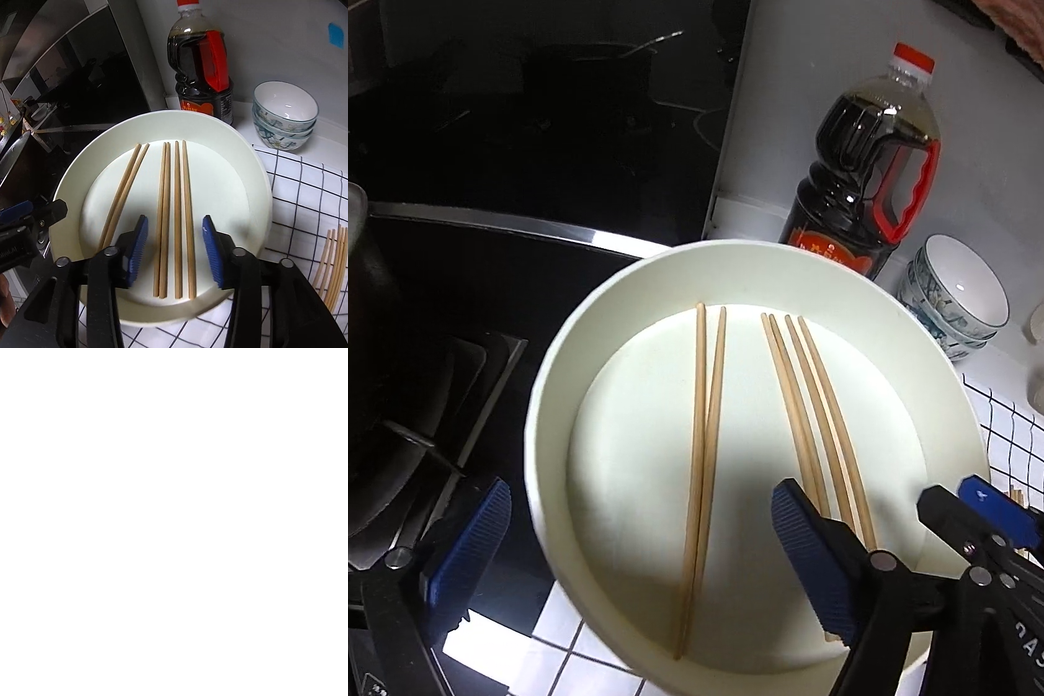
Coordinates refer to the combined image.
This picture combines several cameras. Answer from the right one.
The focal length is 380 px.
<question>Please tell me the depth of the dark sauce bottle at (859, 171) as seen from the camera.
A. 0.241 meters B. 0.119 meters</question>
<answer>A</answer>
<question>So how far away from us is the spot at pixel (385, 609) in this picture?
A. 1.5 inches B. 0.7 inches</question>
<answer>A</answer>
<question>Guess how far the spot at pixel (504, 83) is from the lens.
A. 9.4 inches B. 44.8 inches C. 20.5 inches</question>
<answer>A</answer>
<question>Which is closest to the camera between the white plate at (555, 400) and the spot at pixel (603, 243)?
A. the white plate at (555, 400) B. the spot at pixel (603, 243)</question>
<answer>A</answer>
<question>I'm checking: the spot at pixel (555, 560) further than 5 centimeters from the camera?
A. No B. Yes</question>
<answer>B</answer>
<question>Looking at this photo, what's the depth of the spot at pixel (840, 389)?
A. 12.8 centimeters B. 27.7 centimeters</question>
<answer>B</answer>
